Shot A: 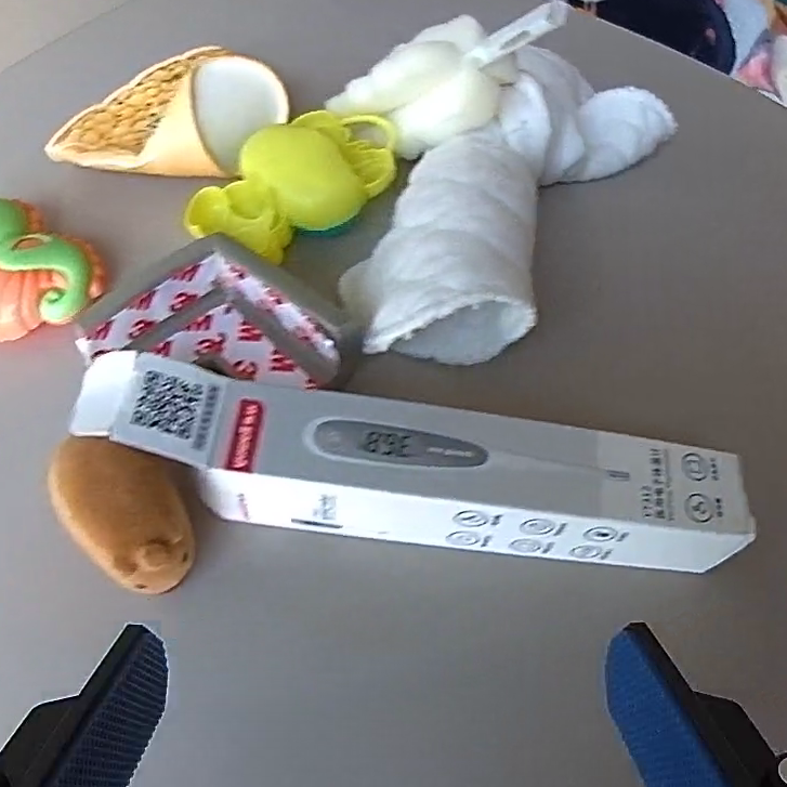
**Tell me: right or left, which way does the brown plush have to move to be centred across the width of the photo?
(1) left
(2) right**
(2)

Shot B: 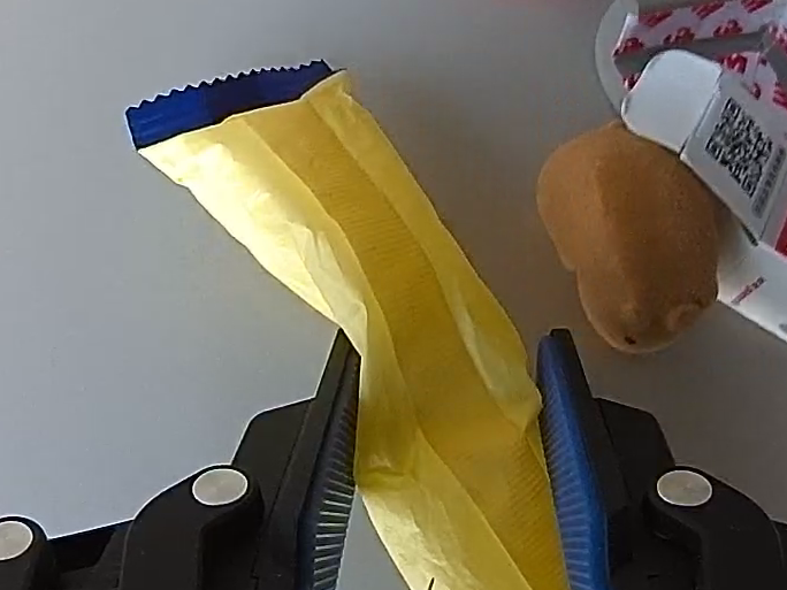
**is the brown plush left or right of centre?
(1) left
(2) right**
(2)

